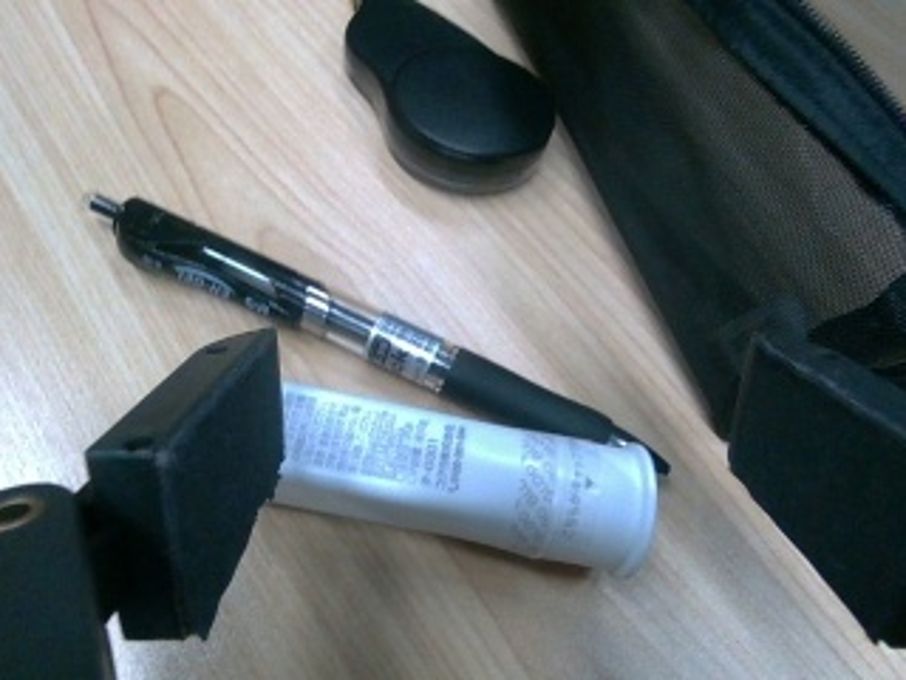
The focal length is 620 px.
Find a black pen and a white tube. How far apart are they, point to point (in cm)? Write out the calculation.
Black pen: pixel (165, 245), depth ≈ 14.0 cm
White tube: pixel (536, 494), depth ≈ 11.3 cm
Gap across the image ≈ 9.5 cm
Depth gap = 14.0 − 11.3 = 2.7 cm
Total distance = √(gap across the image² + depth gap²) = √(9.5² + 2.7²) = 9.9 cm
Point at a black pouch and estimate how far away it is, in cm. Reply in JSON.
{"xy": [819, 247], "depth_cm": 11.4}
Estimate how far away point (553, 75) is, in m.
0.199
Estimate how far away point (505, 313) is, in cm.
16.1
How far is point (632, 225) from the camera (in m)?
0.169
